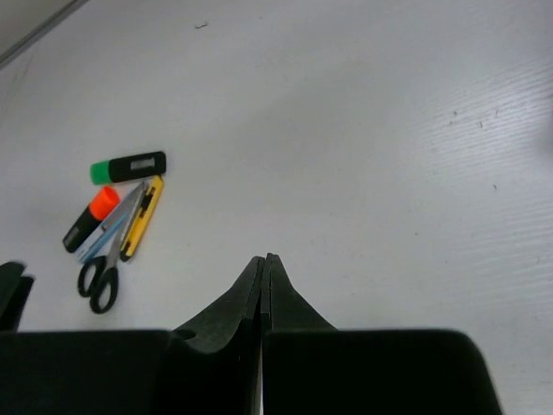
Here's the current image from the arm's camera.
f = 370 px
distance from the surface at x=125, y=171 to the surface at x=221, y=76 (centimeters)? Looks like 14.7 centimeters.
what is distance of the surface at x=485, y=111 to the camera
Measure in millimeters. 254 millimeters.
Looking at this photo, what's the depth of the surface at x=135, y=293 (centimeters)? The depth is 40.7 centimeters.
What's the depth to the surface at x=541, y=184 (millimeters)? About 236 millimeters.
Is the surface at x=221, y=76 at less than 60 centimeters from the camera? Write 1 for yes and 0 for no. 1
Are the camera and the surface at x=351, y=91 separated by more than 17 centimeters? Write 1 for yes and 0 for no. 1
